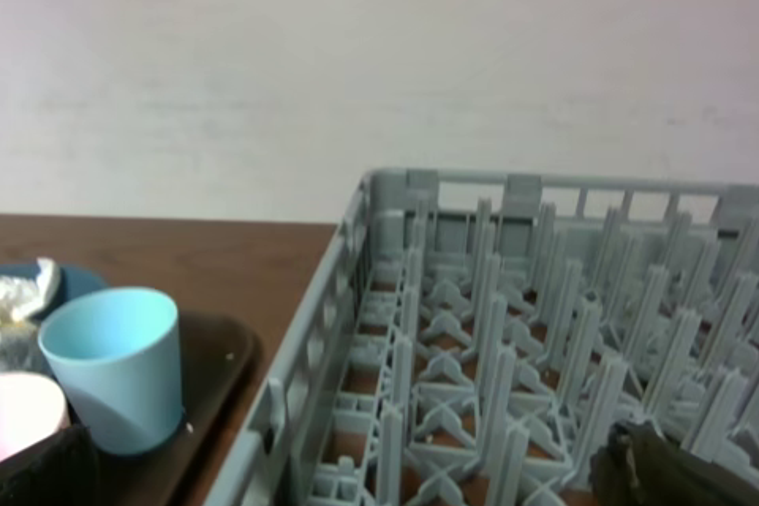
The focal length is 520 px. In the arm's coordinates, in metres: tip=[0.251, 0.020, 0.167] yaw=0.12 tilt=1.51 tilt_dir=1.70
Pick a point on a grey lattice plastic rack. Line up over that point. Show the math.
Grey lattice plastic rack: pixel (402, 380)
Where the gripper would land: below the image
Gap right in the image ≈ 0.029 m
Gap up in the image ≈ 0.162 m
Image right, in the arm's axes = (cos(yaw), sin(yaw)) = (cos(0.12), sin(0.12)) = (0.993, 0.120)
Image up, in the arm's axes = (-sin(yaw), cos(yaw)) = (-0.120, 0.993)
Move = gap right * image right + gap up * image up = 0.029 * (0.993, 0.120) + 0.162 * (-0.120, 0.993) = (0.009, 0.164) m
Goal = tip + move = (0.251, 0.020) + (0.009, 0.164) = (0.260, 0.184) m
Length of the move = sqrt(0.009^2 + 0.164^2) = 0.164 m
Lined up already (within 0.02 m)? 0.164 >= 0.02, so no
